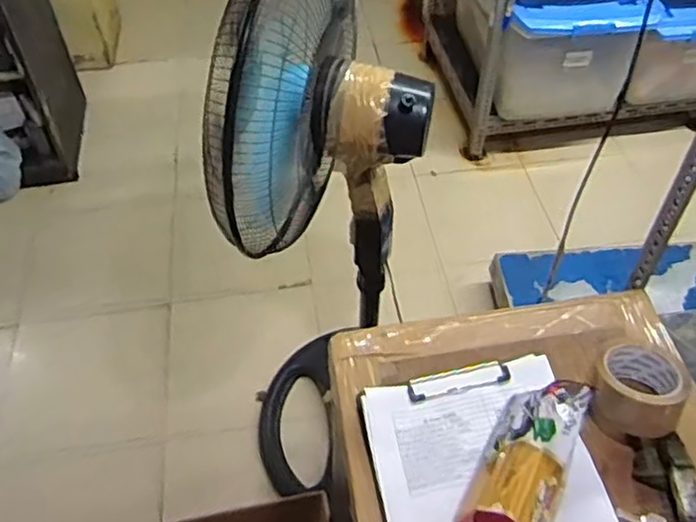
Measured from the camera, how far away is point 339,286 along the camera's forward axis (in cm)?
202.6

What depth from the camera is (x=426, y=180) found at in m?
2.327

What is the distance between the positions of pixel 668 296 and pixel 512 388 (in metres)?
1.297

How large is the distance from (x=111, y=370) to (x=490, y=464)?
1493 mm

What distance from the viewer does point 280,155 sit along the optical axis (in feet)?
2.720

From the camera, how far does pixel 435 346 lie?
82.1 centimetres

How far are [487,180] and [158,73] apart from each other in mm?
1374

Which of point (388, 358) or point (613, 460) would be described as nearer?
point (613, 460)

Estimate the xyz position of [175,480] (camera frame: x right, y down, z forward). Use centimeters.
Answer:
(-39.7, 50.5, 167.5)

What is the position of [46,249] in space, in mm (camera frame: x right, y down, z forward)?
(-956, -50, 2201)

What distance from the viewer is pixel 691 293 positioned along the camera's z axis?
5.990ft

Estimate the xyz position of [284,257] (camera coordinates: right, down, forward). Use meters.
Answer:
(-0.183, -0.020, 2.005)

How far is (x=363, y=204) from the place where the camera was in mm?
1041

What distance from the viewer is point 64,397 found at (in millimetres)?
1921

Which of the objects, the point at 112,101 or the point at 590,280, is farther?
the point at 112,101

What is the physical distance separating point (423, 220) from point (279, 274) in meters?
0.506

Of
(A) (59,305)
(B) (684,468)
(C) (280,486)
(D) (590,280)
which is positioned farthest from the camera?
(A) (59,305)

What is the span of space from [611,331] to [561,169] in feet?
5.551

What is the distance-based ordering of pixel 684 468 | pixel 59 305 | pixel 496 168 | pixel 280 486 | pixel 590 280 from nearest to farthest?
1. pixel 684 468
2. pixel 280 486
3. pixel 590 280
4. pixel 59 305
5. pixel 496 168

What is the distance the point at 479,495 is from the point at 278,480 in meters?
1.100

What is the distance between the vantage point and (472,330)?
834 millimetres

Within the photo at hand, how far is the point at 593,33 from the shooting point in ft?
6.390

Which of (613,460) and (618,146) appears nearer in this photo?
(613,460)
